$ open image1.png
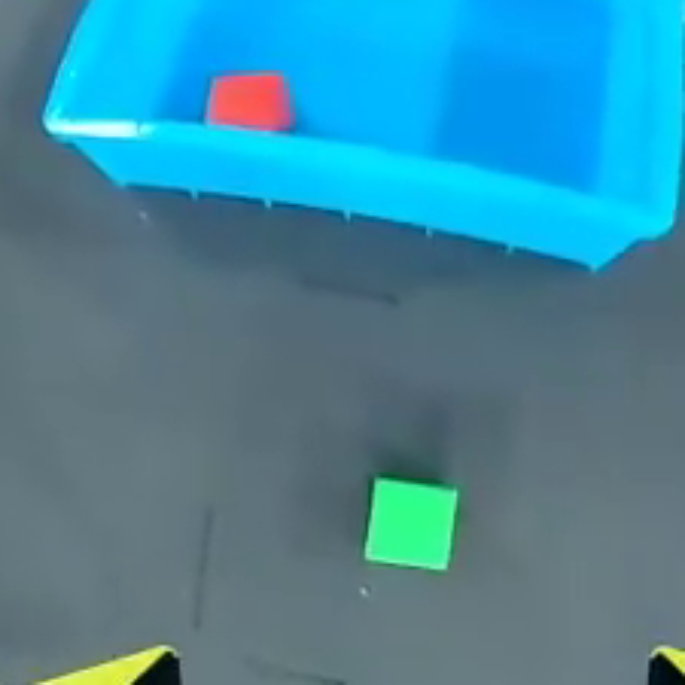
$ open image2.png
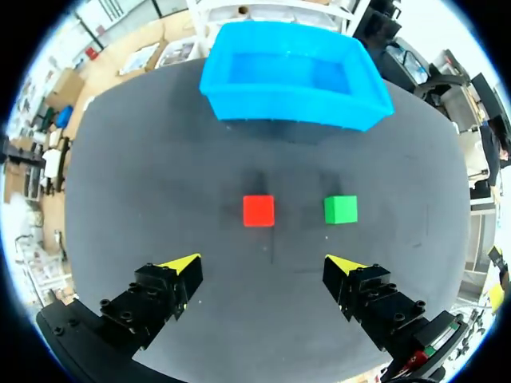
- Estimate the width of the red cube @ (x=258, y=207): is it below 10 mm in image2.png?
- No.
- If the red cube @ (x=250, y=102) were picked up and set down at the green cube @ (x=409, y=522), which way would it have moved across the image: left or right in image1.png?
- Right.
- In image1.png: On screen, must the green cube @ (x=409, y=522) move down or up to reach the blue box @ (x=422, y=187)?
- Up.
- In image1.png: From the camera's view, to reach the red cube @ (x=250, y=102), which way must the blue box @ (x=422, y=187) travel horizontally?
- Left.
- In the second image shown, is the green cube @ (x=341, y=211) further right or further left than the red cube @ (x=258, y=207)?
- Right.
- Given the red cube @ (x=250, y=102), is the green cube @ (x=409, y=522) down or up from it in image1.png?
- Down.
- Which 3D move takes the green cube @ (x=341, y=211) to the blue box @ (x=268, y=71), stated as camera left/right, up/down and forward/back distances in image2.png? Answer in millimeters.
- Left: 77 mm, up: 215 mm, forward: 45 mm.
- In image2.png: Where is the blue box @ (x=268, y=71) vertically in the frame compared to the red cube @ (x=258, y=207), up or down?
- Up.
